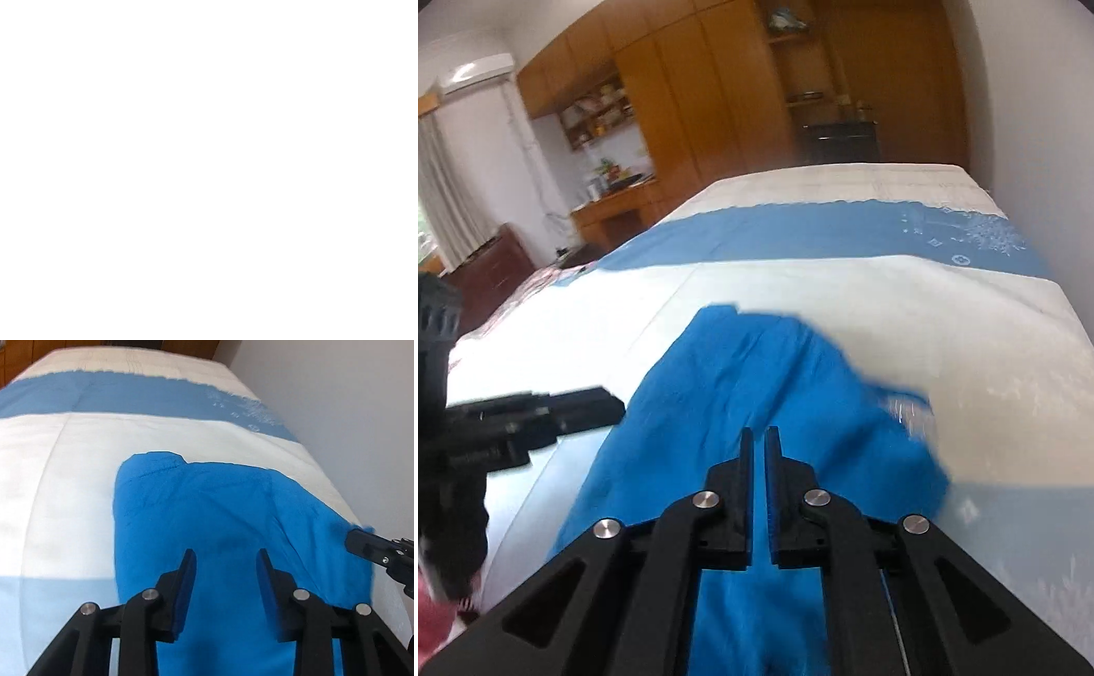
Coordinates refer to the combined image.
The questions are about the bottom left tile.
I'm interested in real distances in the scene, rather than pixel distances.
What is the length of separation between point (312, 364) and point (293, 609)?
1415 mm

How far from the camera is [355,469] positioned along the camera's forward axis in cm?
81.5

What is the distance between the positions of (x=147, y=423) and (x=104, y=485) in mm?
177

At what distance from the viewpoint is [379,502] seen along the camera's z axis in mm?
697

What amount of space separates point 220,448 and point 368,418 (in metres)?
0.856

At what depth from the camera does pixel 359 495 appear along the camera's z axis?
0.801m

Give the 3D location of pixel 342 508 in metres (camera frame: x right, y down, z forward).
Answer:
(0.304, 0.001, 0.405)

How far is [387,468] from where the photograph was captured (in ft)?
2.139

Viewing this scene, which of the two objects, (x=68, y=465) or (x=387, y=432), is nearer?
(x=68, y=465)

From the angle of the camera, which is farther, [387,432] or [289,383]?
[289,383]

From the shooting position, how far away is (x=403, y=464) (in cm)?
57.7

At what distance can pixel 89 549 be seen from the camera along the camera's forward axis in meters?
0.192

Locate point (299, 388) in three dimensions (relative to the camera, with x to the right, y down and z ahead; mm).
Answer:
(575, -763, 1095)

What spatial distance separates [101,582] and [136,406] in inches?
14.27

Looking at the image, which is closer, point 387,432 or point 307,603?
point 307,603

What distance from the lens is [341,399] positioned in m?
0.827

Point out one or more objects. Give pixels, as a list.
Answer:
- blue padded jacket (212, 519)
- bed (37, 471)

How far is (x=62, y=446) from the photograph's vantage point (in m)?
0.263
